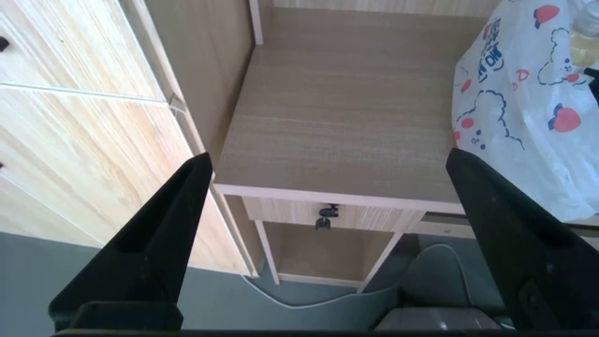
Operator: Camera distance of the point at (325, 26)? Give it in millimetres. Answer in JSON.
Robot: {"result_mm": 645}
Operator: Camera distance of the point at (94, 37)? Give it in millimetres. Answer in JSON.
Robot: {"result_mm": 303}
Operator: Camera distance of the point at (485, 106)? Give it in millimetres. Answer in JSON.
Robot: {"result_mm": 407}
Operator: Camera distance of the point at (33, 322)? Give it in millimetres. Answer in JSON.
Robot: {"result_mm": 1019}
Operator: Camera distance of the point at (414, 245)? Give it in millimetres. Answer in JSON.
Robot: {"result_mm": 1108}
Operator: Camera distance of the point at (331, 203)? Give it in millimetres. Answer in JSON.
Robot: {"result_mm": 432}
